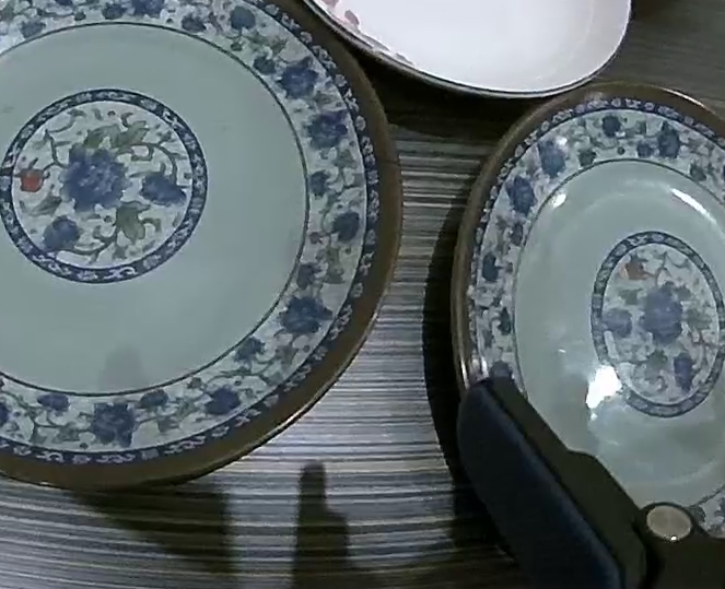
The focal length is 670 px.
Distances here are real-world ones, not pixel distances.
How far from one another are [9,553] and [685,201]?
0.941 ft

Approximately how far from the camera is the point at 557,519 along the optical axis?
0.291ft

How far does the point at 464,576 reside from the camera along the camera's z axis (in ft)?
0.702

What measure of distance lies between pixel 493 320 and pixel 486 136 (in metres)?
0.079

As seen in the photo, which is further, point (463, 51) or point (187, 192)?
point (463, 51)

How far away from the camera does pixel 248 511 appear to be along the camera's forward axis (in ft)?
0.667

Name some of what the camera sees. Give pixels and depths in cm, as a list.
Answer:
- table [278,505]: 20.6 cm

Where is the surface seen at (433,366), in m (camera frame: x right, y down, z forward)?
(0.025, 0.025, 0.230)

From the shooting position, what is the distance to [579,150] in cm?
25.3

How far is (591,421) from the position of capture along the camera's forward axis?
0.760ft

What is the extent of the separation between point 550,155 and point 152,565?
198 millimetres

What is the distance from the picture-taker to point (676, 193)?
267mm

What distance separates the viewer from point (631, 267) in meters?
0.253

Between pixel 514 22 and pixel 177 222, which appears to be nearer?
pixel 177 222

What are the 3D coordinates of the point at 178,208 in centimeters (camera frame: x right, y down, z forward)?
(-6.1, -2.9, 21.7)

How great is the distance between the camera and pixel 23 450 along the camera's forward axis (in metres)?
0.173

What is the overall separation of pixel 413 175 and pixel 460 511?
12.1 centimetres

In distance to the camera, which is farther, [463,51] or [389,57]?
[463,51]
